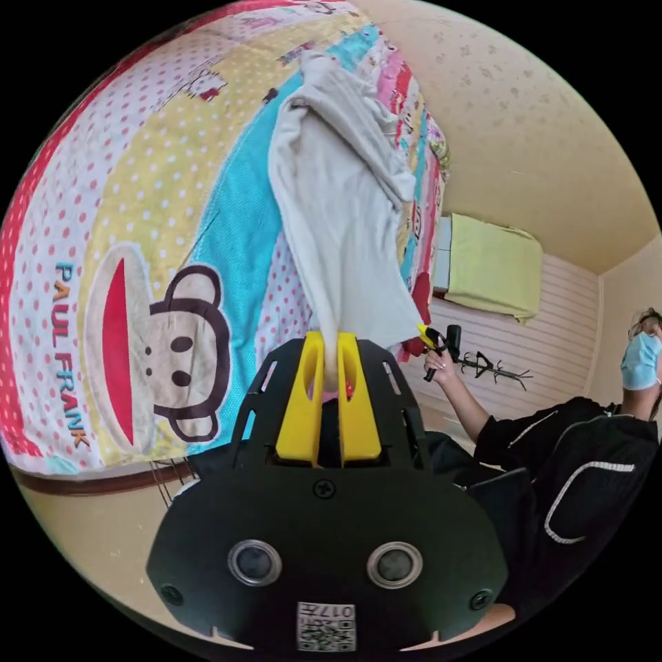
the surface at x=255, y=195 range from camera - 20.1 cm
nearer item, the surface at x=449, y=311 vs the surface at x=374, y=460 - the surface at x=374, y=460
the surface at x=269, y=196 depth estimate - 21.7 cm
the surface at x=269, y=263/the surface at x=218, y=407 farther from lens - the surface at x=269, y=263
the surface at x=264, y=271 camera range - 25.2 cm
